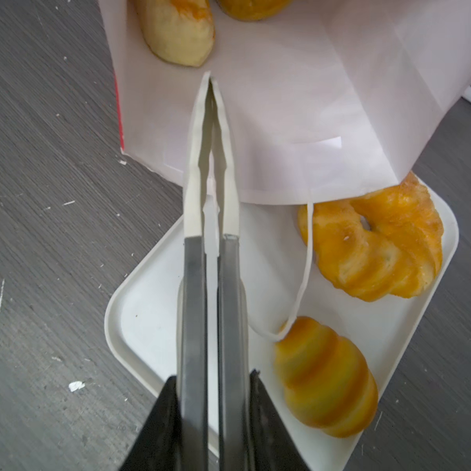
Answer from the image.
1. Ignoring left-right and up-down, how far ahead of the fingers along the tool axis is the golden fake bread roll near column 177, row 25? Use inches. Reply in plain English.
The approach depth from the fingertips to the golden fake bread roll near column 177, row 25 is about 6.6 inches.
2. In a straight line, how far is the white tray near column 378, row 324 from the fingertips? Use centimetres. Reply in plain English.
The white tray near column 378, row 324 is located 22.0 centimetres from the end effector's fingertips.
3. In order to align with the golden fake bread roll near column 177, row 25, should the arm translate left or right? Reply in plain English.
Relative to the end effector, the golden fake bread roll near column 177, row 25 falls on the left.
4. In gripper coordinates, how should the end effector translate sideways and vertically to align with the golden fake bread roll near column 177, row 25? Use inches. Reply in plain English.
The sideways and vertical offset from the gripper's axis to the golden fake bread roll near column 177, row 25 is 0.9 inches left and 5.1 inches up.
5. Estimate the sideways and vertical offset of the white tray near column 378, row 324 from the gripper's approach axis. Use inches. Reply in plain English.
To line the gripper up with the white tray near column 378, row 324 in its own frame, it should move 6.2 inches right and 3.6 inches down.
